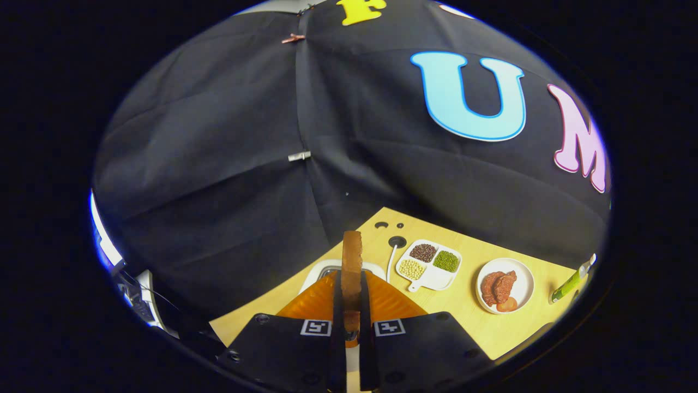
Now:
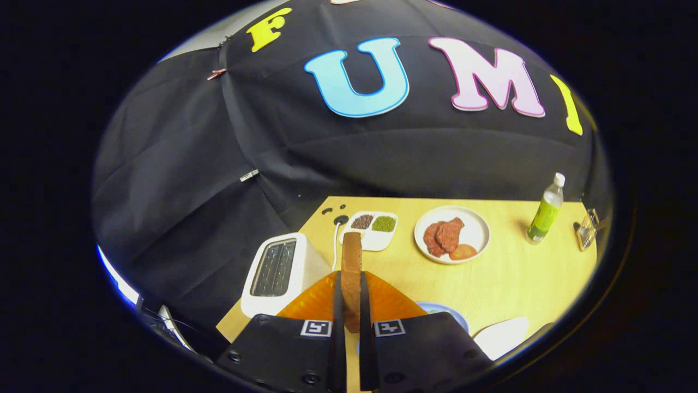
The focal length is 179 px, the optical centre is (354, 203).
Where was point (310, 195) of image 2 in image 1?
[360, 198]
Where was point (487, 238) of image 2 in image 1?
[529, 295]
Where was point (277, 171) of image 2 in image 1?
[333, 161]
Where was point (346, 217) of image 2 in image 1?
[403, 240]
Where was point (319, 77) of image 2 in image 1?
[428, 74]
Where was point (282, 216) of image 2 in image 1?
[321, 210]
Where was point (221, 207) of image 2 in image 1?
[255, 185]
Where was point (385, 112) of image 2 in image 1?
[491, 141]
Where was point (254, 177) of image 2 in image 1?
[305, 160]
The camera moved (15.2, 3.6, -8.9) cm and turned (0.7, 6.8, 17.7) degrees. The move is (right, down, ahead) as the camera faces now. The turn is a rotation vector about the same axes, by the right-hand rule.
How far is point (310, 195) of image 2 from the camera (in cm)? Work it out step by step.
Same point in image 1: (360, 198)
Lens distortion: small
With the camera's turn undone = (360, 198) rotated by (-0.7, -6.8, -17.7) degrees = (338, 202)
Disparity in x = 338 - 310 = 28 px
Pixels from centre = 338 - 354 = -16 px
Depth = (focal length · move right - pixels from centre · move ahead) / disparity = (179 · 15.2 - (-16) · (-8.9)) / 28 = (2720.8 - 142.4) / 28 = 2578.4 / 28 = 92.1 cm
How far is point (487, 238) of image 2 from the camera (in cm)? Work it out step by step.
Same point in image 1: (529, 295)
Lens distortion: too large to triangulate
Depth ≈ 35.4 cm
